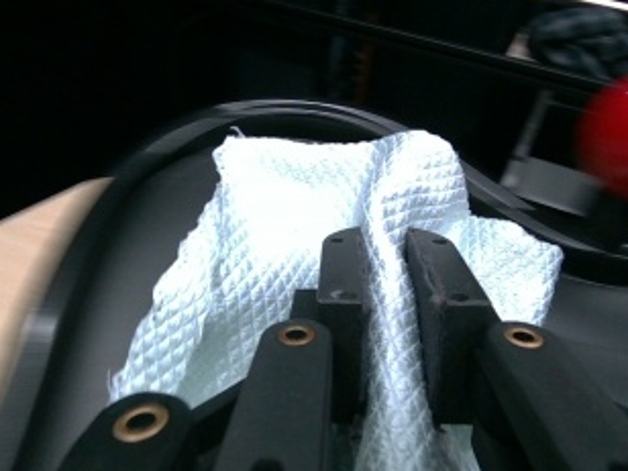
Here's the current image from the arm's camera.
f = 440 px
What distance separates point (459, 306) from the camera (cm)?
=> 7.1 cm
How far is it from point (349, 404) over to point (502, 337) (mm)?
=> 29 mm
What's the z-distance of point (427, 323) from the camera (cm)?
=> 7.9 cm
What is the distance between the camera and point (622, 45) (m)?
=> 0.858 m
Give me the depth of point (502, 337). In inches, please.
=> 2.6 in
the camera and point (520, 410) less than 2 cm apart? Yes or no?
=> No
